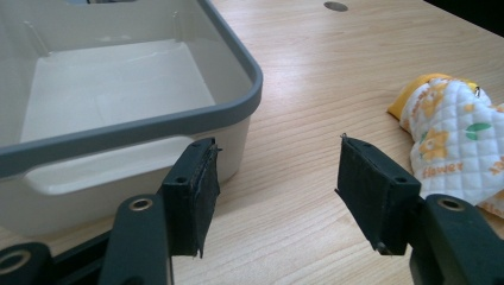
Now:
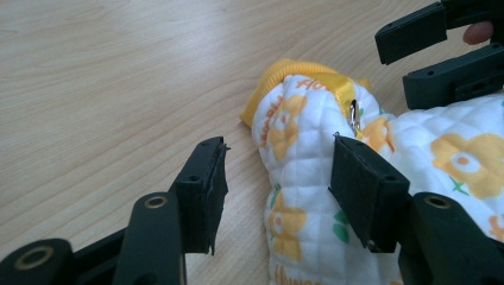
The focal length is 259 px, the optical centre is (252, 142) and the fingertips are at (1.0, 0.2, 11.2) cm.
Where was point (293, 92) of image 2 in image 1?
[438, 82]
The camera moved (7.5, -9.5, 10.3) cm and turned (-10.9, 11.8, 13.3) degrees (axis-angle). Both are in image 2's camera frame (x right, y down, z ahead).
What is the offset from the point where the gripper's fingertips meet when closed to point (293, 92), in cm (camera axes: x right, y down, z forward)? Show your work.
In image 1: (438, 82)
Lens distortion: small
Without the rotation = (438, 82) rotated by (10.9, -11.8, -13.3) degrees = (355, 3)
Parallax in y = 3 − 92 = -89 px
Pixels from centre = 3 − 142 = -139 px
Depth = (focal length × move down − pixels from centre × move ahead) / parallax = (259 × (-9.5) − (-139) × 10.3) / (-89) = (-2460.5 − (-1431.7)) / (-89) = -1028.8 / (-89) = 11.6 cm
Right of the camera = (x − centre x) × depth / focal length = (293 − 252) × 11.6 / 259 = 1.8 cm
Down from the camera = (y − centre y) × depth / focal length = (92 − 142) × 11.6 / 259 = -2.2 cm
Offset = (right, down, depth) − fingertips = (1.8, -2.2, 11.6) − (1.0, 0.2, 11.2) = (0.8, -2.4, 0.4) cm
Between the fingers? no
